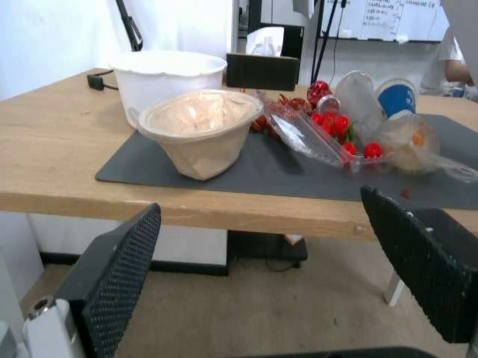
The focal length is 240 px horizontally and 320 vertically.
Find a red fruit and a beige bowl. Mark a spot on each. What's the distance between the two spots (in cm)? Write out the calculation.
Red fruit: pixel (372, 150), depth: about 37.2 cm
Beige bowl: pixel (183, 122), depth: about 36.3 cm
Gap in the image plane: about 29.0 cm
Depth gap = 37.2 - 36.3 = 0.9 cm
Distance = sqrt(gap in the image plane^2 + depth gap^2) = sqrt(29.0^2 + 0.9^2) = 29.0 cm
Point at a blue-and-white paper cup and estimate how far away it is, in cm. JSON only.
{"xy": [397, 92], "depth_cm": 47.4}
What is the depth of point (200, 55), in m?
0.539
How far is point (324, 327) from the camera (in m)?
1.001
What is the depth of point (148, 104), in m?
0.391
